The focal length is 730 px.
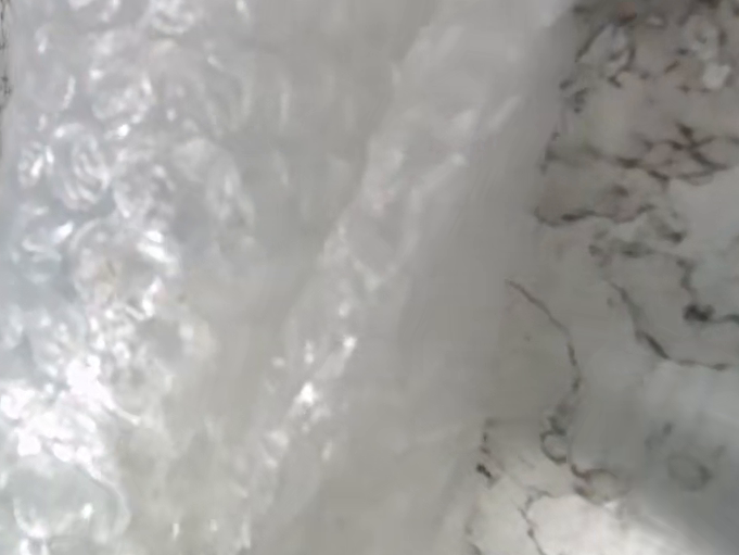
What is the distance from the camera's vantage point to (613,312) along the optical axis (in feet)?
0.404

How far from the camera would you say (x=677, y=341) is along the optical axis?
4.68 inches

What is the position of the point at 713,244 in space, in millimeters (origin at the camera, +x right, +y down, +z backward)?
(46, -5, -115)

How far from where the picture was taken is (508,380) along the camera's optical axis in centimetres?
13.3

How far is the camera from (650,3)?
4.55 inches

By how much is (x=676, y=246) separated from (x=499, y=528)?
2.10 inches

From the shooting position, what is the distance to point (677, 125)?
0.379ft

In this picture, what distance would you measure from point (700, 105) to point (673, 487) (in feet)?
0.169

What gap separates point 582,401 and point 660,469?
0.013 m

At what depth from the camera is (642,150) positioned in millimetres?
119

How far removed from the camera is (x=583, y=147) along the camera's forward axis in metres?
0.123

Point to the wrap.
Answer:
[200,287]

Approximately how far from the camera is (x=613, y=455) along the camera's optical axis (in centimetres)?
12.5

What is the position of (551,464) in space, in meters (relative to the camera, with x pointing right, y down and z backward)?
(0.028, 0.028, -0.131)
